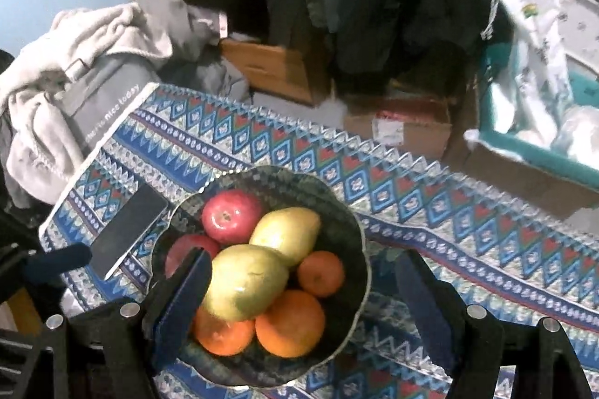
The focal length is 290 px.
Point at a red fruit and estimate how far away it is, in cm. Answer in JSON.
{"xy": [232, 214], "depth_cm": 29.2}
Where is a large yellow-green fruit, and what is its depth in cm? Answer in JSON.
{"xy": [250, 275], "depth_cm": 20.8}
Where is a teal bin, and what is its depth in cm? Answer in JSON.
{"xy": [532, 155], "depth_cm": 35.1}
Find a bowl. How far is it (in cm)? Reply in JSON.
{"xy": [281, 189], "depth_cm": 31.8}
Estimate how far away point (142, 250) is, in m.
0.35
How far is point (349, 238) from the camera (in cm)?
27.4
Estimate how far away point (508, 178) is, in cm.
42.2
